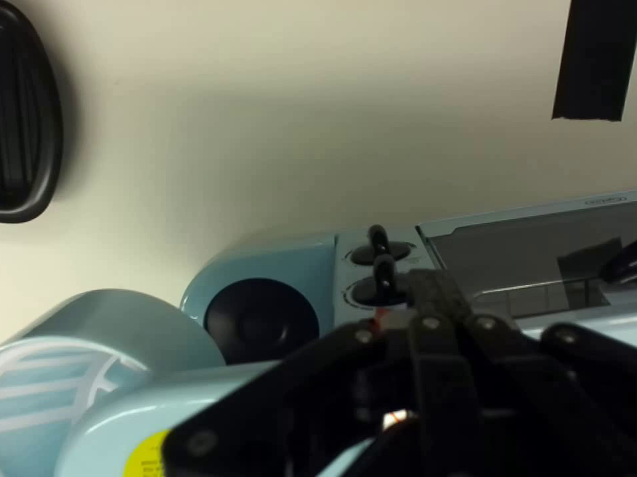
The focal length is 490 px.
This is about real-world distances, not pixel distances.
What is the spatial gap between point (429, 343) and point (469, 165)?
27.3 centimetres

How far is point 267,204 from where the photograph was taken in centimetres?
38.2

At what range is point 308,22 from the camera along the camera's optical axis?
1.107 feet

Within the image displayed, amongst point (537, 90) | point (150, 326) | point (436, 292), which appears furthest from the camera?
point (537, 90)

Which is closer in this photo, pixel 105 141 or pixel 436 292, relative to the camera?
pixel 436 292

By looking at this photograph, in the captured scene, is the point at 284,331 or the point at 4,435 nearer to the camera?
the point at 4,435

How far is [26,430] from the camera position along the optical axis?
0.796 ft

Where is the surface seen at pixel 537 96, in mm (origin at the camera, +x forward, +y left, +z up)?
(343, -157, 102)

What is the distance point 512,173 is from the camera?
1.188 feet

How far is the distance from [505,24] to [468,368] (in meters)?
0.304

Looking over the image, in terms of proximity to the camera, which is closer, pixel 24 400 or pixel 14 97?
pixel 24 400

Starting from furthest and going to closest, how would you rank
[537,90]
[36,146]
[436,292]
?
1. [36,146]
2. [537,90]
3. [436,292]

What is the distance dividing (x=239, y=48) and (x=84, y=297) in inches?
7.87

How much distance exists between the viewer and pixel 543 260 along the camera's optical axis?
241 millimetres

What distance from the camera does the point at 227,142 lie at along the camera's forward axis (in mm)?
368

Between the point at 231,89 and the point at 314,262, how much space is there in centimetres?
14.3

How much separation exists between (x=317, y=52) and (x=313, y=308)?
192 millimetres

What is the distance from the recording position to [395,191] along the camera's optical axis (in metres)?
0.372

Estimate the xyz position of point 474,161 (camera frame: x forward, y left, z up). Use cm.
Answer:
(36.1, -11.7, 5.8)

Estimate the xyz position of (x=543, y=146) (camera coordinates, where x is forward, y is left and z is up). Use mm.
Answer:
(354, -167, 68)

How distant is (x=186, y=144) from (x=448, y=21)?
20.8 centimetres

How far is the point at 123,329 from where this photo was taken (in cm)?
22.2

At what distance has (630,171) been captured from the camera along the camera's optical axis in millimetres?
355
